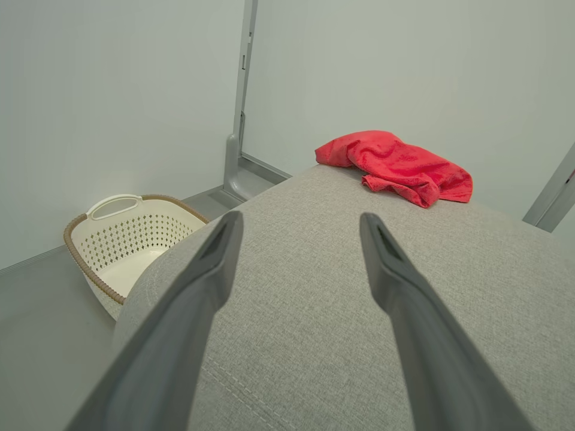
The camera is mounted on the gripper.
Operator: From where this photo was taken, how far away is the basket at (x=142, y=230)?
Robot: 726 mm.
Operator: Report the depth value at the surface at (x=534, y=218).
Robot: 720 mm.
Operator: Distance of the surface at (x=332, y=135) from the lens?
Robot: 950 mm.
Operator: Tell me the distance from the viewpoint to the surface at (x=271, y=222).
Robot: 353 mm.
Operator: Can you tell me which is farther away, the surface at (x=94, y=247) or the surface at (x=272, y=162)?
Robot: The surface at (x=272, y=162).
